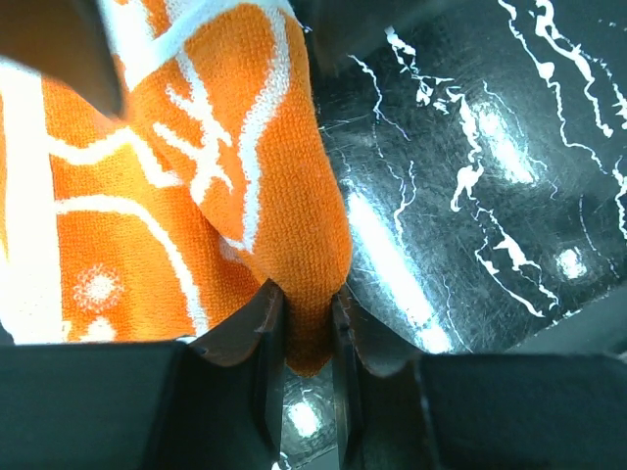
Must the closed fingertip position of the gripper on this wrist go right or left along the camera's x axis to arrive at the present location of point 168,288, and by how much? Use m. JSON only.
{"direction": "left", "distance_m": 0.055}

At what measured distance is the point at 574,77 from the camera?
165 millimetres

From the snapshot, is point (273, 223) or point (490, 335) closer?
point (273, 223)

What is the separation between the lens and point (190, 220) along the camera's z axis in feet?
0.469

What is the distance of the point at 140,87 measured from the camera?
4.64 inches

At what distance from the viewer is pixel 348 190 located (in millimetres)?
169

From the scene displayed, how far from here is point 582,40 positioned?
163 mm

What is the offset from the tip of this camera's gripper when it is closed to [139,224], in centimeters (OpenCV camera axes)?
(-6.7, -2.5, 0.1)

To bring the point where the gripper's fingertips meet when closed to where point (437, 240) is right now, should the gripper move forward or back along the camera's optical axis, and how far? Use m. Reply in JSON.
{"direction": "forward", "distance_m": 0.021}

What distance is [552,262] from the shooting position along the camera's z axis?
0.171 metres

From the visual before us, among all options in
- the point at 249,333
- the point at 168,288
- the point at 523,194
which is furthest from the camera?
the point at 523,194

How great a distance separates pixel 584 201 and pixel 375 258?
9.7cm

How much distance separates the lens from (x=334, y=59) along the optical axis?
0.165 metres

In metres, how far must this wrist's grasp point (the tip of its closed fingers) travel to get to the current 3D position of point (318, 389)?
0.057

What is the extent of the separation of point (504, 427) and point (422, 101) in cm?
15.8

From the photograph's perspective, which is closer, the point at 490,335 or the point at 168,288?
the point at 168,288

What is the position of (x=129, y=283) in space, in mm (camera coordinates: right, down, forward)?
(-74, 18, 152)

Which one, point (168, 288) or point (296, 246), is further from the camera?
point (168, 288)

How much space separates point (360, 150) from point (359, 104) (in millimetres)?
20

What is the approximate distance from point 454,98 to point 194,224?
0.122 meters

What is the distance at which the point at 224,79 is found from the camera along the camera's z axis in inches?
4.28

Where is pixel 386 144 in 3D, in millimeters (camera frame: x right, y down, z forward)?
(31, -41, 167)

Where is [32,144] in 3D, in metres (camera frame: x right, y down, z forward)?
(-0.111, -0.037, 0.148)

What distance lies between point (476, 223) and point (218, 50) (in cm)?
12.6

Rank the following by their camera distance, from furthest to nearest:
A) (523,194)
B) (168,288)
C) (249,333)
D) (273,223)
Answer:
1. (523,194)
2. (168,288)
3. (273,223)
4. (249,333)

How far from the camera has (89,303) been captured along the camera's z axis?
0.150 m

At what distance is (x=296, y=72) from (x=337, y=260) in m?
0.057
